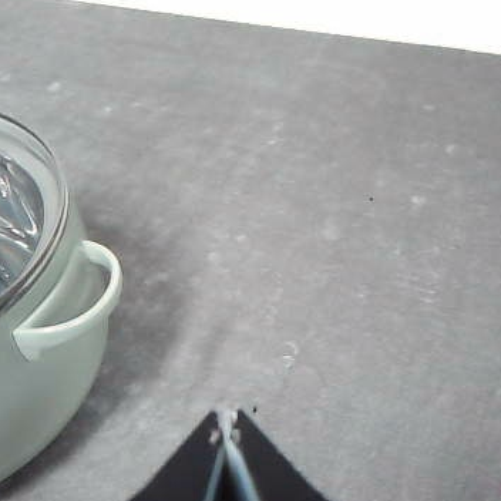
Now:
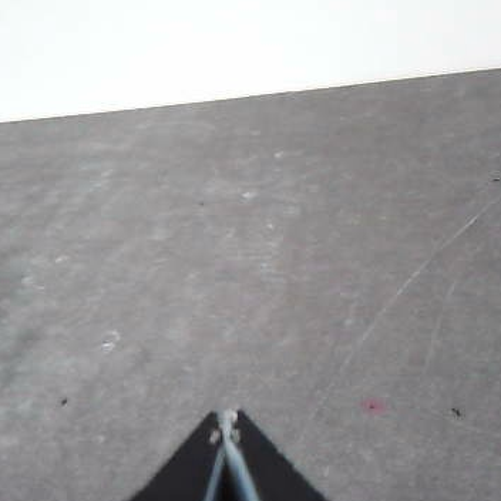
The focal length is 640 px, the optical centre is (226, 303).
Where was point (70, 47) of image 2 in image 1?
out of view
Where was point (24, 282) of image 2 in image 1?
[210, 259]
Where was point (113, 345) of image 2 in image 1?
[292, 359]
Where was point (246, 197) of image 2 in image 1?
[415, 202]
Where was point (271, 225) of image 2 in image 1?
[437, 249]
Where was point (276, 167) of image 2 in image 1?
[447, 167]
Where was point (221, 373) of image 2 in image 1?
[385, 418]
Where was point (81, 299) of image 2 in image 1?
[263, 296]
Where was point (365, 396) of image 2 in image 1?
out of view
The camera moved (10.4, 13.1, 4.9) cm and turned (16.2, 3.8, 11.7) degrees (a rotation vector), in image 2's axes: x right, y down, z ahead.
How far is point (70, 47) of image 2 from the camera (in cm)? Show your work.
In image 1: out of view, so can't triangulate
Depth by eye ≈ 75.4 cm
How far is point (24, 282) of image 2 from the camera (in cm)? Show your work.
In image 1: (210, 259)
Lens distortion: small
Without the rotation = (210, 259) rotated by (-16.2, -3.8, -11.7) degrees = (177, 450)
Shift in y = 450 − 282 = 168 px
Pixels from centre = 450 − 303 = 147 px
Depth = (focal length × move down − pixels from centre × move ahead) / shift = (640 × 13.1 − 147 × 4.9) / 168 = (8384 − 720.3) / 168 = 7663.7 / 168 = 45.6 cm
